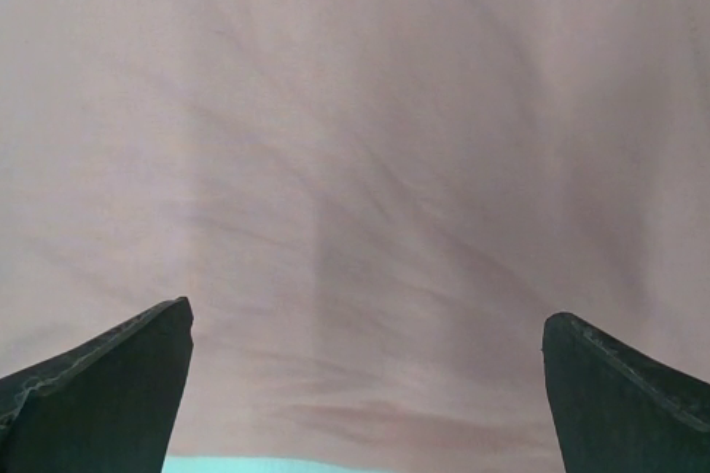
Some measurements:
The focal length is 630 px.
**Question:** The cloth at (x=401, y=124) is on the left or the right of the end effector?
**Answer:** right

